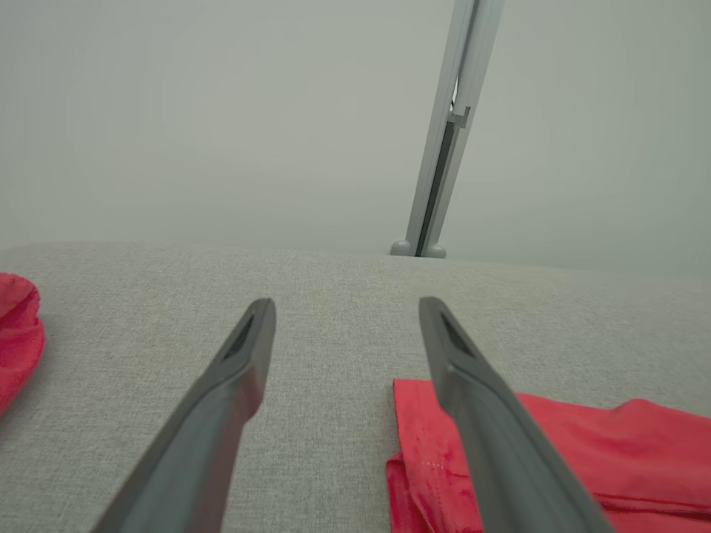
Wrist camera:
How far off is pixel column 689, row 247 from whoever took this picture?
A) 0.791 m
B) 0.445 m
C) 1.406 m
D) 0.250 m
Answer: A
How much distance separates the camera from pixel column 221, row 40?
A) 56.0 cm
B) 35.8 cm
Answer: A
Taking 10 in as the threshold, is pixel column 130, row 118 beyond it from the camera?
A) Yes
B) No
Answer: A
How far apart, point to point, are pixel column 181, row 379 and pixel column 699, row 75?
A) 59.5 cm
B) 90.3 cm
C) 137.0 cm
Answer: B
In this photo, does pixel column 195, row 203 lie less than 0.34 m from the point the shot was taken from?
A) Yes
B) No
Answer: B
